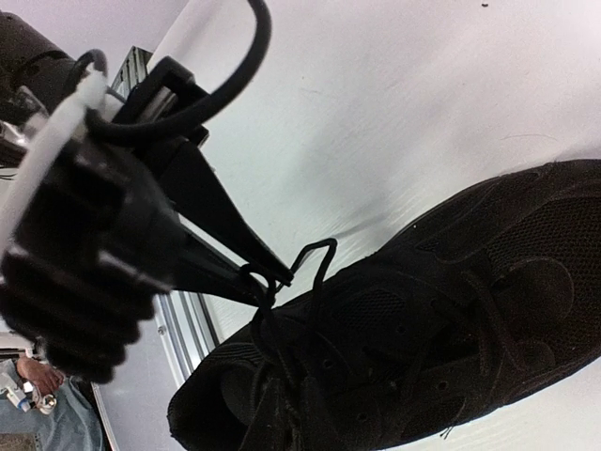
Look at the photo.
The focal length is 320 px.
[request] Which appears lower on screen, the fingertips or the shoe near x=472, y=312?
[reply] the fingertips
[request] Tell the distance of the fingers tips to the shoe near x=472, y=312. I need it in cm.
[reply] 6.4 centimeters
